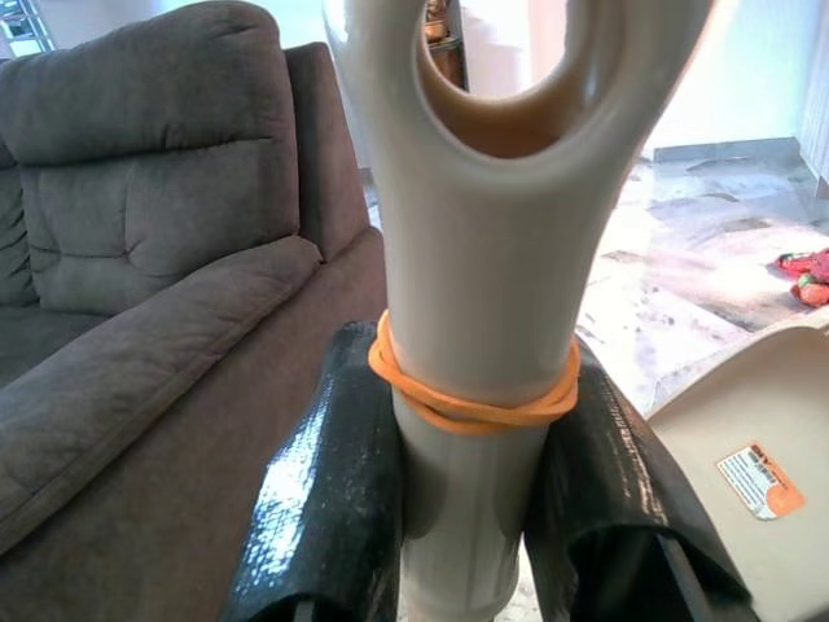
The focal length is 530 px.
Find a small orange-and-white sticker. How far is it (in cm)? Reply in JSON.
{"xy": [754, 481], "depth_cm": 55.4}
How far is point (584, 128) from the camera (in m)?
0.065
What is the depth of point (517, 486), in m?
0.066
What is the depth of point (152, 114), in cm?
91.4
